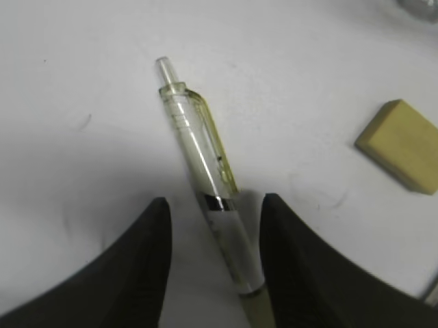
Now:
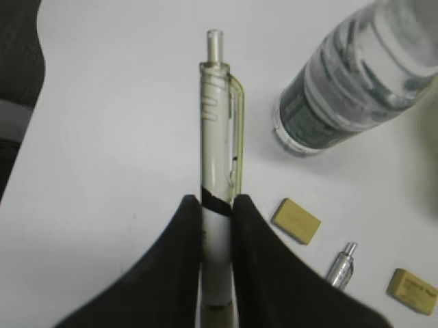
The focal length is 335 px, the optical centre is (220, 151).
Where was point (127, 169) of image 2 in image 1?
[69, 26]
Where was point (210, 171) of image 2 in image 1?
moved
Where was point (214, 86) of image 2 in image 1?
moved
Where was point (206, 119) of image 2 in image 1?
moved
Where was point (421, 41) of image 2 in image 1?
out of view
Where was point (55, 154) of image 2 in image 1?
out of view
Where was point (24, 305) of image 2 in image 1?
out of view
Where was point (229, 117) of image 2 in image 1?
moved
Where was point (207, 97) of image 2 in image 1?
moved
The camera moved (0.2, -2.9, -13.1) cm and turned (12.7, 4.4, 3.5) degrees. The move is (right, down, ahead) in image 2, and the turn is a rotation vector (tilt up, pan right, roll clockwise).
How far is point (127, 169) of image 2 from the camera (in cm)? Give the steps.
Match in image 1: (69, 26)
Lens distortion: small
Without the rotation = (69, 26) rotated by (-12.7, -4.4, -3.5) degrees = (41, 112)
Shift in x = 41 - 127 = -86 px
Pixels from centre = 41 - 220 = -179 px
Depth = (focal length * move right - pixels from centre * move ahead) / shift = (335 * 0.2 - (-179) * (-13.1)) / (-86) = (67 - 2344.9) / (-86) = -2277.9 / (-86) = 26.5 cm
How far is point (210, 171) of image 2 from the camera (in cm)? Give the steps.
Match in image 1: it moved, so can't triangulate
Depth by eye: about 10.9 cm
